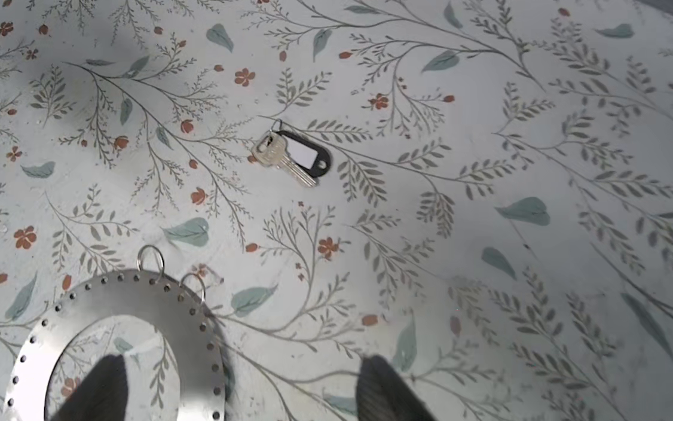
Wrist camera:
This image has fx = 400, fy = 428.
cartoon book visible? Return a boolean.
false
In this picture, how far from the camera is the black tag, in inches? If something is missing from the image, reply "n/a".
11.6
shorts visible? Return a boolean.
false
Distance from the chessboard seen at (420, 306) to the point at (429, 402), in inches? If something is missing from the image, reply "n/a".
n/a
